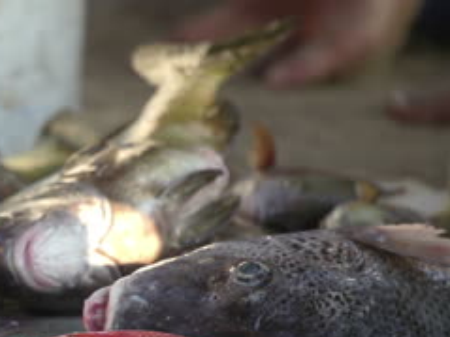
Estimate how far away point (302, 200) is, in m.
3.92
